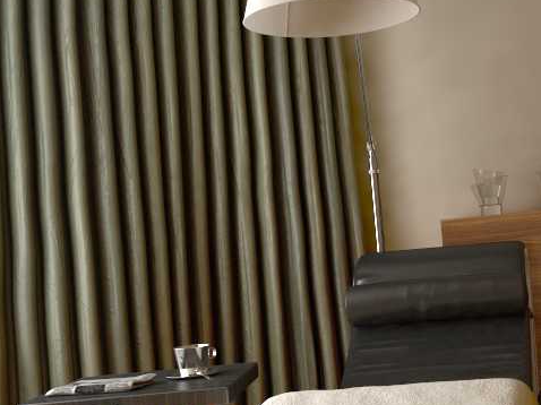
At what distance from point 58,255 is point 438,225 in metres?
1.62

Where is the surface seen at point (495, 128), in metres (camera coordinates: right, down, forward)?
(0.96, -0.32, 4.20)

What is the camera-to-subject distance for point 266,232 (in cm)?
397

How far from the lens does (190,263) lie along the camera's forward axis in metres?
3.86

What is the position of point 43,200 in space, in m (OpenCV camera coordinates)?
(-0.77, -0.01, 3.52)

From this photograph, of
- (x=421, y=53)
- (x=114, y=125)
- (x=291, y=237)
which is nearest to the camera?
(x=114, y=125)

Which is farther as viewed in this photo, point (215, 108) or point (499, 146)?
point (499, 146)

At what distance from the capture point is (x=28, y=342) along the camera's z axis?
347 cm

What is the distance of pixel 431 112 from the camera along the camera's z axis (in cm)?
428

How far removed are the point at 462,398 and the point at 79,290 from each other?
1810mm

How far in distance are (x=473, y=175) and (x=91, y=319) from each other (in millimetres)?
1554

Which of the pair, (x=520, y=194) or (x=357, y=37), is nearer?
(x=357, y=37)

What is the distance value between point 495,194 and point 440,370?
3.73ft

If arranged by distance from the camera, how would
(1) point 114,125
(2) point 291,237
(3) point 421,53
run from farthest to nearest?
(3) point 421,53 > (2) point 291,237 > (1) point 114,125

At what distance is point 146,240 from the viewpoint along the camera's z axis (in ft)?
12.3

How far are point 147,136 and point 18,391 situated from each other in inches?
38.7

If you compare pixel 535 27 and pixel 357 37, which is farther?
pixel 535 27

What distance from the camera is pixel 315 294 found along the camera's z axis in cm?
402

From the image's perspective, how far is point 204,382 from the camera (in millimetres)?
2601

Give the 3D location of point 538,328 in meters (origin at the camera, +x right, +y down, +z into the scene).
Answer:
(1.01, 0.48, 3.71)

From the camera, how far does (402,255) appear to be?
10.9 ft

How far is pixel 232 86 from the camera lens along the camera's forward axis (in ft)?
13.0

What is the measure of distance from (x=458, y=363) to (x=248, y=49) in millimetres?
1655
